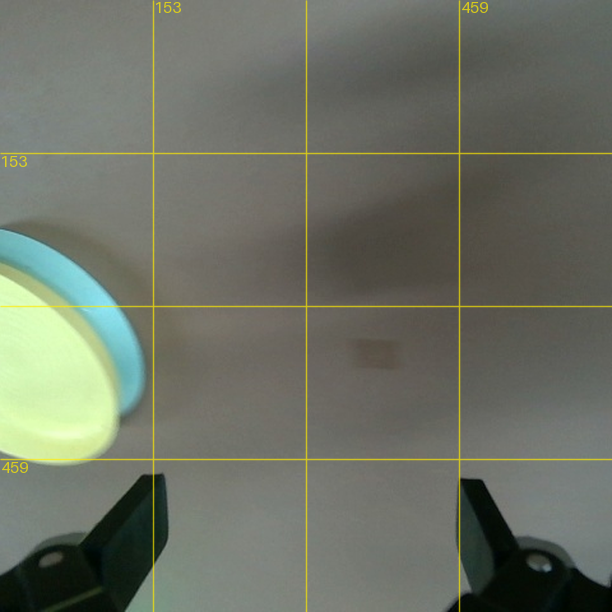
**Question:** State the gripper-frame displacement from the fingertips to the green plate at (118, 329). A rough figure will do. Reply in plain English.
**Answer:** To get to the green plate at (118, 329): 0.15 metres to the left, 0.02 metres up and 0.19 metres forward.

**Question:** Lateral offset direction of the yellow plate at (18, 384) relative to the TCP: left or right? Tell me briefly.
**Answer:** My answer: left.

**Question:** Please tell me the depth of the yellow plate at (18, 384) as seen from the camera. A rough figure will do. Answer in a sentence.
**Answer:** I'd estimate 0.38 metres.

